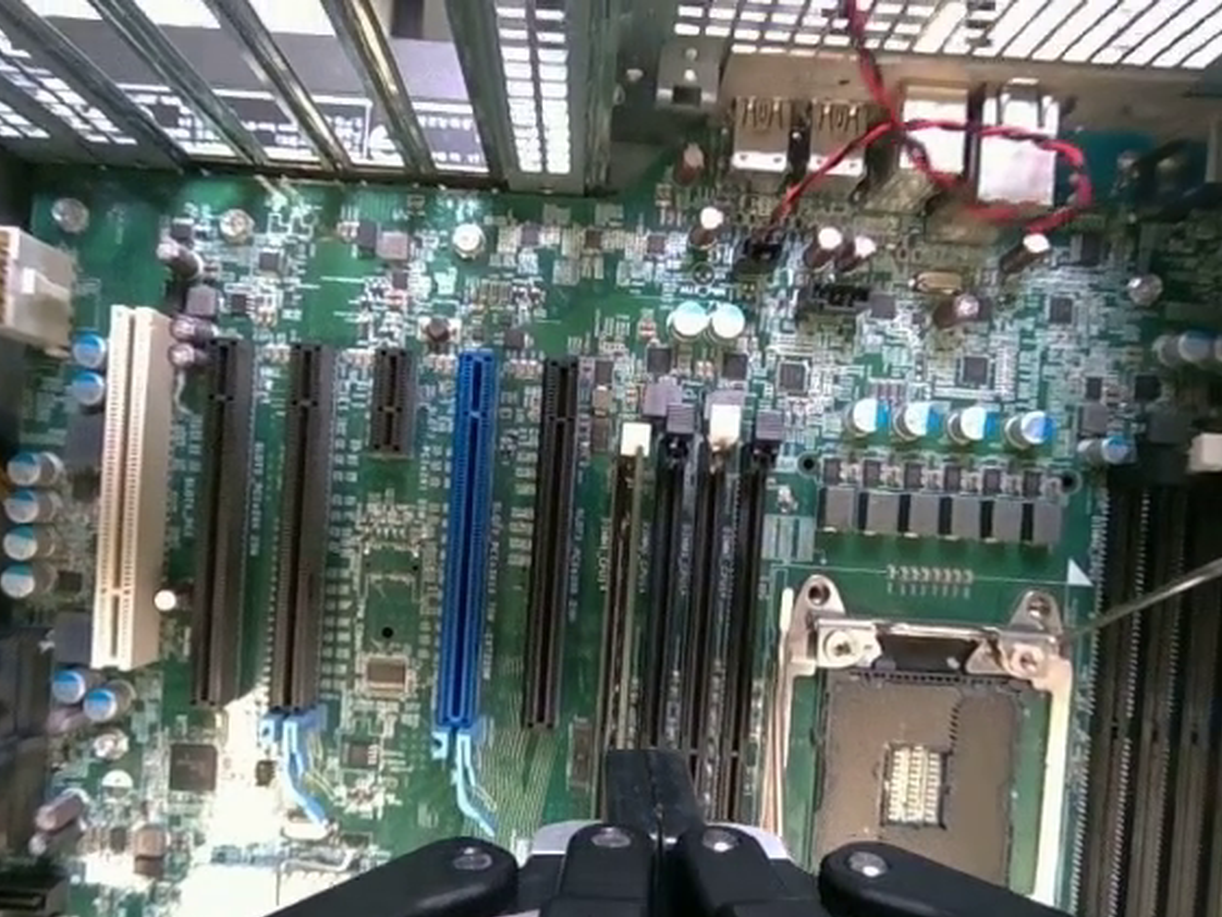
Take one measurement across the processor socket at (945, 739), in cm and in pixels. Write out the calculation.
Real size ~ 6.5 cm
Edges: (815, 733), (1068, 746)
Size in pixels = sqrt((1068 - 815)**2 + (746 - 733)**2) = 253 px
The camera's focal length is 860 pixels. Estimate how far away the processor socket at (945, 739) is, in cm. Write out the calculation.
Depth = focal length * real size / size in pixels = 860 * 6.5 / 253 = 22.1 cm
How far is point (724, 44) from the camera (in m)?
0.175
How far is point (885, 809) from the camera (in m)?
0.214
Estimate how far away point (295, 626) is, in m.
0.206
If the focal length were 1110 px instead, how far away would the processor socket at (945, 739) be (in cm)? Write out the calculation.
Depth = focal length * real size / size in pixels = 1110 * 6.5 / 253 = 28.5 cm
